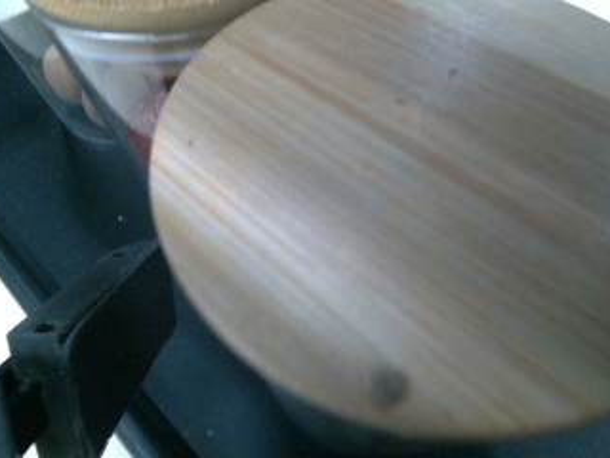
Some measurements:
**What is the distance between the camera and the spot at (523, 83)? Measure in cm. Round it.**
Around 5 cm

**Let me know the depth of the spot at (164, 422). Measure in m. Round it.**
Around 0.10 m

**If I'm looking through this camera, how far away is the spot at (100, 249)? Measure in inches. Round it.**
Around 5 in

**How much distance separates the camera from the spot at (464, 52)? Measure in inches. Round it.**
Around 2 in

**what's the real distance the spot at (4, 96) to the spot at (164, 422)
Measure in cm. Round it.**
Around 17 cm

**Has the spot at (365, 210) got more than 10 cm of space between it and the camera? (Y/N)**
N

